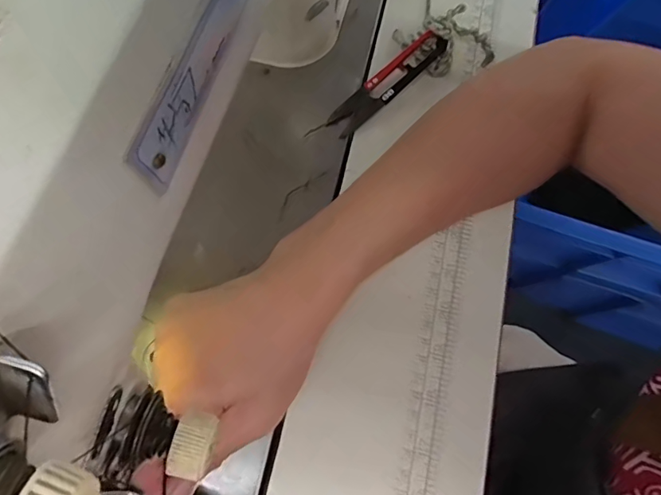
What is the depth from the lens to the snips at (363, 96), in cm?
34.0
